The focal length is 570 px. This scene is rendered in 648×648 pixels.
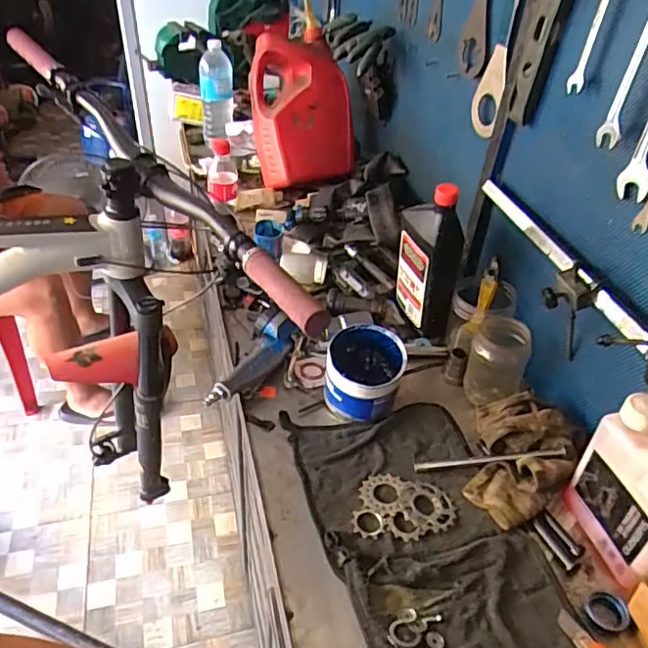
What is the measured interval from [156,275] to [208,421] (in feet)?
2.770

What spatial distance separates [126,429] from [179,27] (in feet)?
3.577

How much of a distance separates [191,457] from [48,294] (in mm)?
625

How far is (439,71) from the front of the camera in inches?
36.64

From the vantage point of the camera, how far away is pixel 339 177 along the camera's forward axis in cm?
115.9

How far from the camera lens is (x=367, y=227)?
1025mm

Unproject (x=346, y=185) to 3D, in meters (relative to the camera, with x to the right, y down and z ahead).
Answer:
(0.041, -0.260, 1.065)

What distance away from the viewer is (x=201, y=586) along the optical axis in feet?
4.586

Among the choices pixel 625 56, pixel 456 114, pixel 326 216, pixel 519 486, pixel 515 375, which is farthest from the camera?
pixel 326 216

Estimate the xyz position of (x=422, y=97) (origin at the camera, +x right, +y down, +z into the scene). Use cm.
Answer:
(17.2, -39.6, 99.1)

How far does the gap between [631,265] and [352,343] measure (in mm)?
340

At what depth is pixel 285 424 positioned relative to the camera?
74.4 cm

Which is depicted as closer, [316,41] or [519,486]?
[519,486]

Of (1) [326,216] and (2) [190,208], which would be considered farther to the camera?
(1) [326,216]

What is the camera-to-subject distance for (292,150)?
114.7 cm

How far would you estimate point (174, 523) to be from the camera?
1.538 m

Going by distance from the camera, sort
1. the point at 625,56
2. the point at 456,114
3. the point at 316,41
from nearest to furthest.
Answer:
1. the point at 625,56
2. the point at 456,114
3. the point at 316,41

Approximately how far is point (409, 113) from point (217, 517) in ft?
3.731

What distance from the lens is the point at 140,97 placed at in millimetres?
2165

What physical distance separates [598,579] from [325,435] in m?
0.341

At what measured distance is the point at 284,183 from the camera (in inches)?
47.45

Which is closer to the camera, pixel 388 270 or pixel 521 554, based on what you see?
pixel 521 554

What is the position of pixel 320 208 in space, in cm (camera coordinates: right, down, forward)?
(-0.6, -21.1, 103.9)
